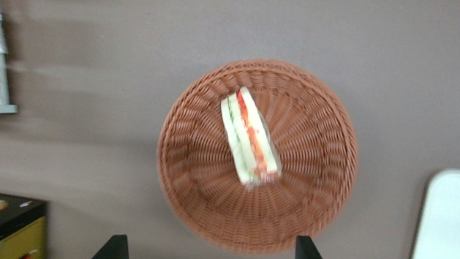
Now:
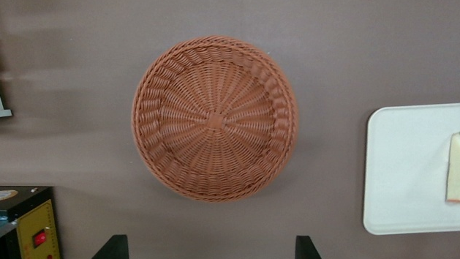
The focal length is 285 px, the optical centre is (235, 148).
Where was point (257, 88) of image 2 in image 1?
[310, 126]
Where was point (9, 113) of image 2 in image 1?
[14, 110]
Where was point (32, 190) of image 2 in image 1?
[24, 204]
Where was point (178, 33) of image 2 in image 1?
[228, 49]
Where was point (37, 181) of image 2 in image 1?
[32, 193]
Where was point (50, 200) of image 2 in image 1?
[42, 218]
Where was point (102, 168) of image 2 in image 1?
[111, 189]
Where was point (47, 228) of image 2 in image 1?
[33, 251]
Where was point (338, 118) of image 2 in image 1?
[395, 174]
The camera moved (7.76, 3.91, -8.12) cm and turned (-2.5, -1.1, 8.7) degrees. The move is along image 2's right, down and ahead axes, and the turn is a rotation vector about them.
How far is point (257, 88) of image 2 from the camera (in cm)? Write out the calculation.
In image 1: (310, 126)
Lens distortion: small
Corrected for the turn = (310, 126) rotated by (2.5, 1.1, -8.7) degrees = (311, 102)
Shift in x = 311 - 257 = 54 px
Pixels from centre = 311 - 235 = 76 px
Depth = (focal length × move right - pixels from centre × move ahead) / shift = (285 × 7.76 - 76 × (-8.12)) / 54 = (2211.6 - (-617.12)) / 54 = 2828.72 / 54 = 52.4 cm
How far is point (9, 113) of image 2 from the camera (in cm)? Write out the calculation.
In image 1: (14, 110)
Lens distortion: small
Corrected for the turn = (14, 110) rotated by (2.5, 1.1, -8.7) degrees = (18, 131)
Shift in y = 131 - 113 = 18 px
Pixels from centre = 131 - 148 = -17 px
Depth = (focal length × move down - pixels from centre × move ahead) / shift = (285 × 3.91 - (-17) × (-8.12)) / 18 = (1114.35 - 138.04) / 18 = 976.31 / 18 = 54.2 cm
